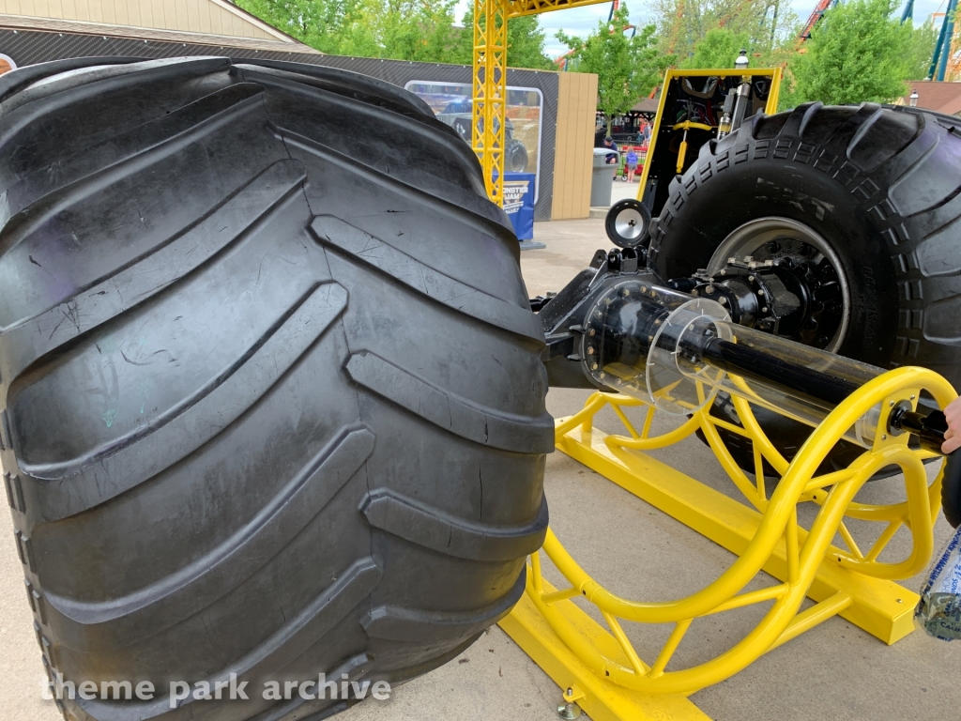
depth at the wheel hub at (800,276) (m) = 3.38
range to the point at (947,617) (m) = 2.36
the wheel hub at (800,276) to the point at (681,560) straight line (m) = 1.12
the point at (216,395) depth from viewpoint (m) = 2.04
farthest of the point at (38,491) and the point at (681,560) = point at (681,560)
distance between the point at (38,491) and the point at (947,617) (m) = 2.20
